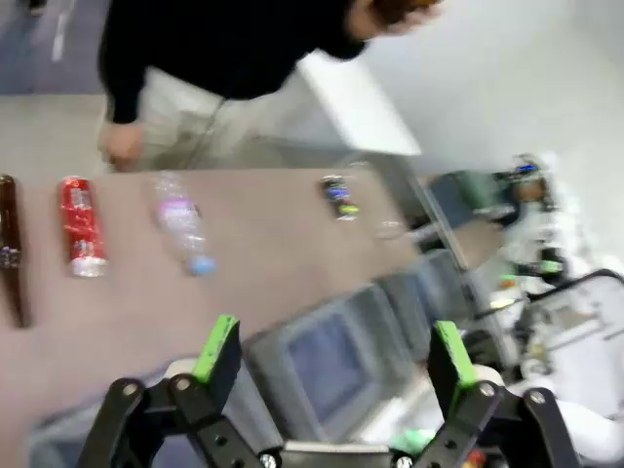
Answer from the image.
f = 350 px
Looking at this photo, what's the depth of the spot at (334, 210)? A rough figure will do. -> 0.79 m
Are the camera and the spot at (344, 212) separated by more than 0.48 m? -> Yes
